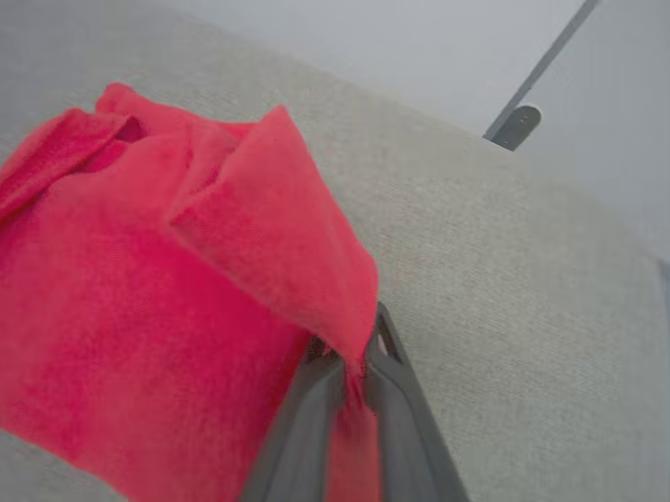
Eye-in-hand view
| 3D distance between the surface at (65,28) and the surface at (381,132) | 0.253 m |
| spatial distance the surface at (503,475) to the surface at (530,422) | 0.036 m |
| estimated depth of the surface at (423,131) | 0.289 m |
| depth order the surface at (530,422) vs the surface at (381,132) - farther | the surface at (381,132) |
| the surface at (65,28) z distance from camera | 0.261 m |
| distance from the surface at (423,131) to the surface at (549,25) | 0.202 m |
